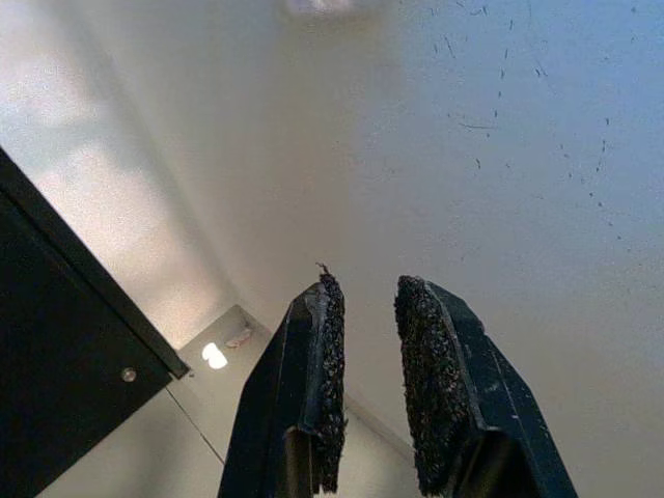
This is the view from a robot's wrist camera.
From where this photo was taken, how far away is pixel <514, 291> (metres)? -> Somewhere near 0.284 metres.
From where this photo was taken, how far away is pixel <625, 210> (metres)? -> Somewhere near 0.203 metres.
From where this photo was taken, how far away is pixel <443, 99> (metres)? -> Somewhere near 0.241 metres.
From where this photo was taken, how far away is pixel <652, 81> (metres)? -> Somewhere near 0.167 metres.
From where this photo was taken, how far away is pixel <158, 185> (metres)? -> Somewhere near 0.751 metres.
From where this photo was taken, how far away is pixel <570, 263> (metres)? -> Somewhere near 0.242 metres.
